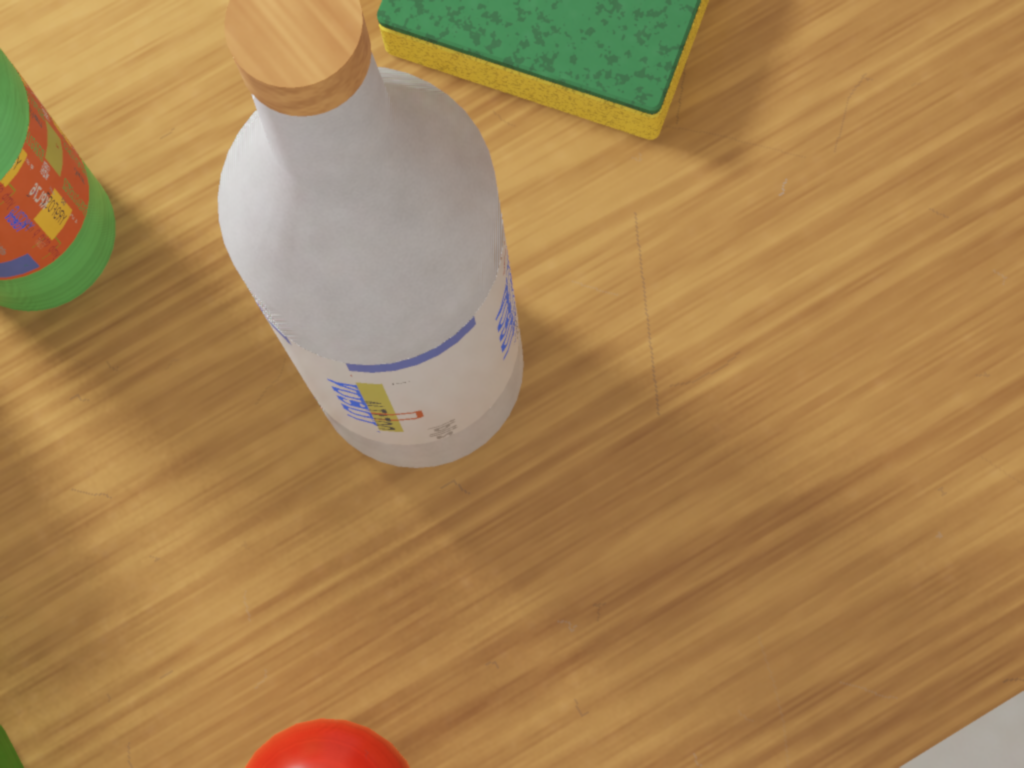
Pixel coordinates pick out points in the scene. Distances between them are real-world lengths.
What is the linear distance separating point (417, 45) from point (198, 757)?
26.6 centimetres

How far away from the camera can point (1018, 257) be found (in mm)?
724

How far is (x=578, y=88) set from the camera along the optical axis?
2.347ft

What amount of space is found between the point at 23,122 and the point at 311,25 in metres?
0.22

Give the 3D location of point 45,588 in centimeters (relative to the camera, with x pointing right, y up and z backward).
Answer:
(-16.5, -7.3, -71.1)

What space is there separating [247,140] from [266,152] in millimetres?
25

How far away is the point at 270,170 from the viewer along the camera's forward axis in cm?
49.8

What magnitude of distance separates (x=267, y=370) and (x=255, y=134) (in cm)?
22.6

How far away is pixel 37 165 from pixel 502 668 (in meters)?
0.23

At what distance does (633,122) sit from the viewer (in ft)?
2.39

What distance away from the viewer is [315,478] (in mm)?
717

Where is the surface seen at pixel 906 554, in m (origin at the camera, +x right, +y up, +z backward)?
(0.138, -0.060, -0.701)

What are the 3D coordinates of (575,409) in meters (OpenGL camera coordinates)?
(0.023, -0.009, -0.718)

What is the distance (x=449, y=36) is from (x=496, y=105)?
3.8 cm

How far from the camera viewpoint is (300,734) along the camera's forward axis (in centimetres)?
65.0

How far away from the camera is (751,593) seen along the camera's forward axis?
2.296 ft

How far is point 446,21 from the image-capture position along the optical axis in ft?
2.37

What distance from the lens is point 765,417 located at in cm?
71.4
